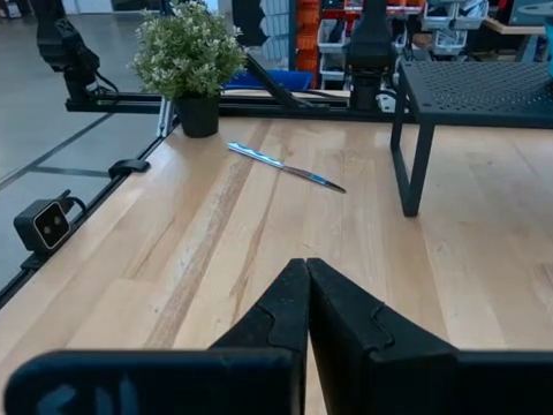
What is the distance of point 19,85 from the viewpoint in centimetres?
378.5

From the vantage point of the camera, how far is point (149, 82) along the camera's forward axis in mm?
570

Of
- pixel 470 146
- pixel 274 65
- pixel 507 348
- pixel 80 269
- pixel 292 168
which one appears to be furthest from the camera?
pixel 274 65

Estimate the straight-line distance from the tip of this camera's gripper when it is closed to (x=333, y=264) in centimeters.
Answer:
29.9

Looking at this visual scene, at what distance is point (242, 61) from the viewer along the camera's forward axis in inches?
24.55

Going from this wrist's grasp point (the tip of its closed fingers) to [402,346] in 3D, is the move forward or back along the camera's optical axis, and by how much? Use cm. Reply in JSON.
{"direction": "back", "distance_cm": 5.1}

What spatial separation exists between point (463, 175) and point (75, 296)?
1.727 feet

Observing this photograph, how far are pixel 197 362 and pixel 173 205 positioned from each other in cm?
48.1

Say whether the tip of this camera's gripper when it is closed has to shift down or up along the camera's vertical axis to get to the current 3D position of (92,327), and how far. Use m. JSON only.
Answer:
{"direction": "down", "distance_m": 0.092}

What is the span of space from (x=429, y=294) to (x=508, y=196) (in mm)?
233

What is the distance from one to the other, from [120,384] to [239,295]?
34.0 cm

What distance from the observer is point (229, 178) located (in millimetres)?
555

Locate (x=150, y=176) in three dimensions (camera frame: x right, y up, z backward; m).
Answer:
(-0.193, 0.047, -0.563)

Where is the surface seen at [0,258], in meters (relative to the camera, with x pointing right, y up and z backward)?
(-1.238, -0.230, -1.620)

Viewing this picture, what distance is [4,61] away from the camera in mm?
4522

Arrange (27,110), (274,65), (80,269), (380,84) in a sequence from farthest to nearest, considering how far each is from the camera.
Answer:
1. (27,110)
2. (274,65)
3. (380,84)
4. (80,269)

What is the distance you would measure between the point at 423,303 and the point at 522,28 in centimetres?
212.5

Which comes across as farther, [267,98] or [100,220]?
[267,98]

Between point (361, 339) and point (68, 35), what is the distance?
0.87m

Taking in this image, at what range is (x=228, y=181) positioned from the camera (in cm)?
54.9

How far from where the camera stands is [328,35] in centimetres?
228.4

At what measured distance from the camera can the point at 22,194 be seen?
2062 mm

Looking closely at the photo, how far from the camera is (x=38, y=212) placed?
39.7 cm

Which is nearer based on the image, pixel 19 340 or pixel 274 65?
pixel 19 340

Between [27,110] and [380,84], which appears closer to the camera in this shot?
[380,84]

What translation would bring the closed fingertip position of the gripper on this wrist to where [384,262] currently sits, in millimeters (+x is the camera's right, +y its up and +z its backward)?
(108, -40, -294)

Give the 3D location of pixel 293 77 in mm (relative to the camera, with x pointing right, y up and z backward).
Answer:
(106, 841, -2421)
